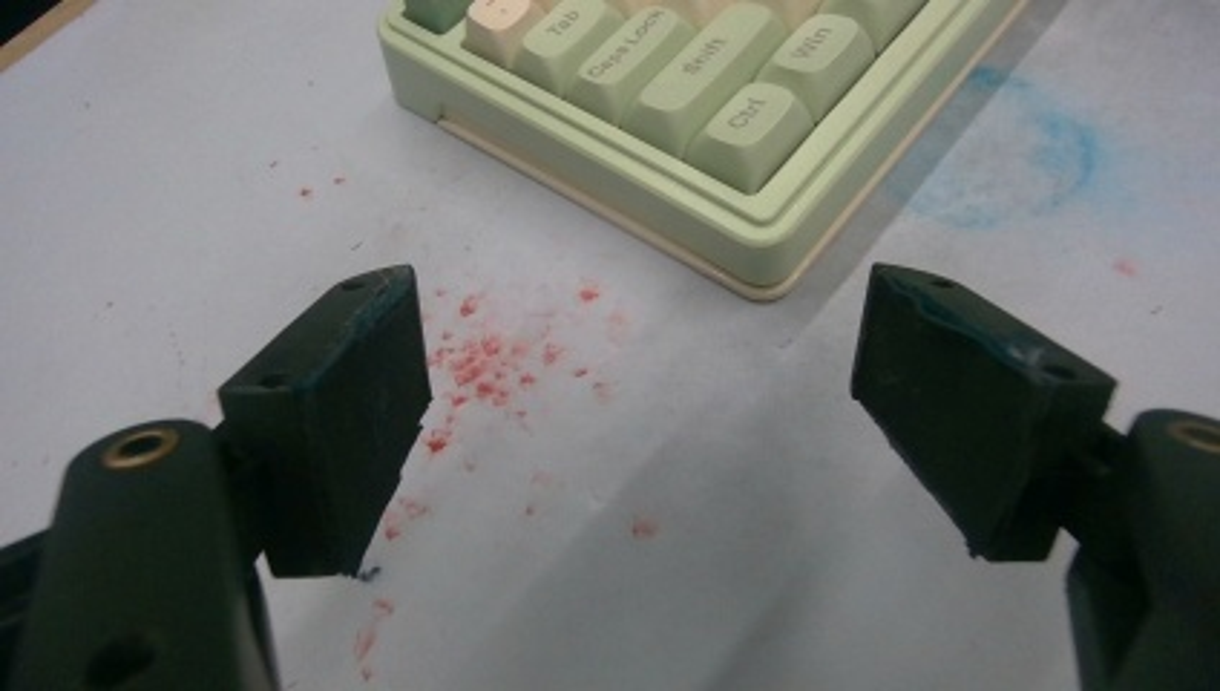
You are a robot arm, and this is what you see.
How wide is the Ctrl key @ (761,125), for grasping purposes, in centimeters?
Looks like 2.2 centimeters.

